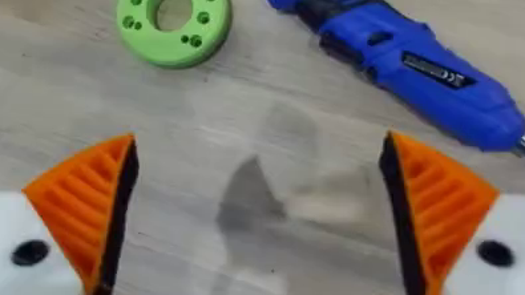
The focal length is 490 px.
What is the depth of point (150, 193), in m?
0.388
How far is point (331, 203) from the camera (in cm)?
36.8
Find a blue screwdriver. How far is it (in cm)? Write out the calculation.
Location: (372, 37)
Opposite edges: (395, 93), (434, 35)
Size in pixels = sqrt((434 - 395)^2 + (93 - 35)^2) = 70 px
Real size: about 4.7 cm
Depth = focal length * real size / size in pixels = 490 * 4.7 / 70 = 32.9 cm
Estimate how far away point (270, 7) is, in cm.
39.0
